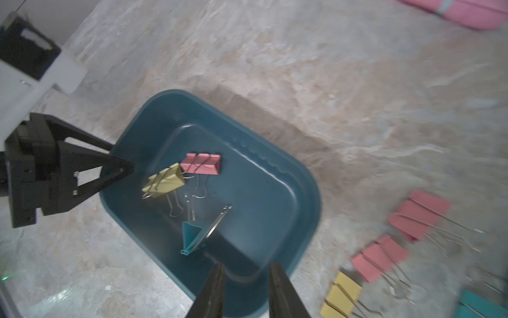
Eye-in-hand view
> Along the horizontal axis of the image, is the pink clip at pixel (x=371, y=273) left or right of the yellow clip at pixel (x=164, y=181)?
right
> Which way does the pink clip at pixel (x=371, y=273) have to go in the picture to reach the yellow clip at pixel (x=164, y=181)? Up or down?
up
